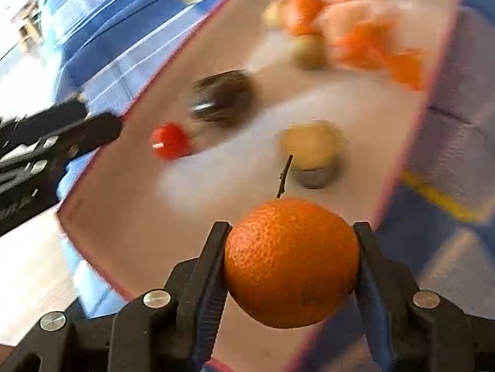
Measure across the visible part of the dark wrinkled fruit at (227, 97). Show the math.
True size ≈ 4.1 cm
Opposite edges: (192, 93), (253, 100)
Size in pixels = √((253 − 192)² + (100 − 93)²) = 61 px
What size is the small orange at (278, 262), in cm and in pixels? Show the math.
True size ≈ 3.9 cm
Opposite edges: (224, 262), (358, 262)
Size in pixels = 358 − 224 = 134 px
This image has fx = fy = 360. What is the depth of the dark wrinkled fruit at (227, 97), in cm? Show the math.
Depth = focal length × true size / size in pixels = 360 × 4.1 / 61 = 24.2 cm
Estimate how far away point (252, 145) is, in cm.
23.3
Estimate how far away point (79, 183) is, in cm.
22.0
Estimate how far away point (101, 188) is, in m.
0.24
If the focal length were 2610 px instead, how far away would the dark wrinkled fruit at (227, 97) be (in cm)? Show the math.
Depth = focal length × true size / size in pixels = 2610 × 4.1 / 61 = 175.4 cm
